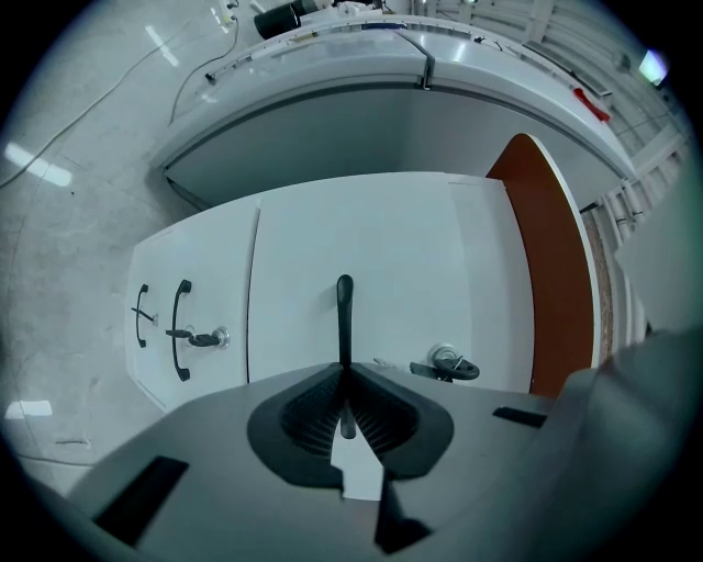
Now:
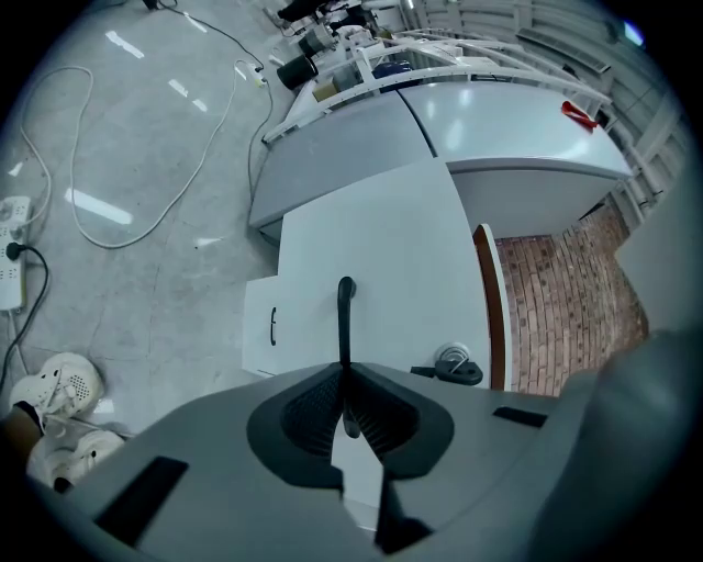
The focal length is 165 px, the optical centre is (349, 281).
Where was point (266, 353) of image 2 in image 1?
[140, 357]
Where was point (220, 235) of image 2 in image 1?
[108, 177]
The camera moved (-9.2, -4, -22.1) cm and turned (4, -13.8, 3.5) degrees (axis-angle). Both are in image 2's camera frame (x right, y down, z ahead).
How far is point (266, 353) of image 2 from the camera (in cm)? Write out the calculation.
In image 1: (140, 357)
Lens distortion: too large to triangulate
Depth ≈ 47.9 cm
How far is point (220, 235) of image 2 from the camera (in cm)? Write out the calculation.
In image 1: (108, 177)
Lens distortion: too large to triangulate
Depth ≈ 50.0 cm
